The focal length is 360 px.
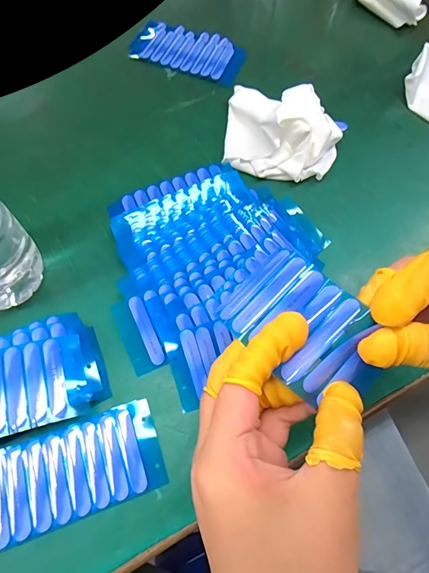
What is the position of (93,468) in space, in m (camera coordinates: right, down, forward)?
(-0.077, 0.116, 0.231)

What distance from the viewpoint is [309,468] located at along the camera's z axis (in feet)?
0.481

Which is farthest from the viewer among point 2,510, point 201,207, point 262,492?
point 201,207

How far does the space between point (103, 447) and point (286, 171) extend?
0.264 m

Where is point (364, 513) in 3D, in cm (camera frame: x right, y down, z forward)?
(14.0, 21.2, 33.7)

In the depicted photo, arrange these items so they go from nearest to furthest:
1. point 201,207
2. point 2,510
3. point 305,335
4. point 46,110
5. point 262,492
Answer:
point 262,492 → point 305,335 → point 2,510 → point 201,207 → point 46,110

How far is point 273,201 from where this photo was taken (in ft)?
1.025

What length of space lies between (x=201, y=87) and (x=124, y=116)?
8.8 centimetres

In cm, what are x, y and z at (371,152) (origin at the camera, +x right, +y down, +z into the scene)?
(15.4, -13.1, 35.3)

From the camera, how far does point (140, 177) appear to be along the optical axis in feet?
1.092

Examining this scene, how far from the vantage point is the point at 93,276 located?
0.950ft

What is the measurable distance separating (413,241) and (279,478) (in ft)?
0.824

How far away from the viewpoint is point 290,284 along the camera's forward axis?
0.615 feet

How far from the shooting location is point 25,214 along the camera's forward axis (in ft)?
1.015

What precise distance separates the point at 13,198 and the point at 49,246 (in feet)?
0.195

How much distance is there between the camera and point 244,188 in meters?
0.319

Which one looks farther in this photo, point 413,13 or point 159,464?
point 413,13

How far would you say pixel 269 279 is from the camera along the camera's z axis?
0.192 meters

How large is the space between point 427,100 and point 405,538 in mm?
427

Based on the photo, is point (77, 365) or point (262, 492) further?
point (77, 365)

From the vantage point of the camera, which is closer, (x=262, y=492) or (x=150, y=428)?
(x=262, y=492)

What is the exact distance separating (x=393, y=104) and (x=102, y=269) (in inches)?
13.46

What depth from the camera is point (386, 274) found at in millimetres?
182
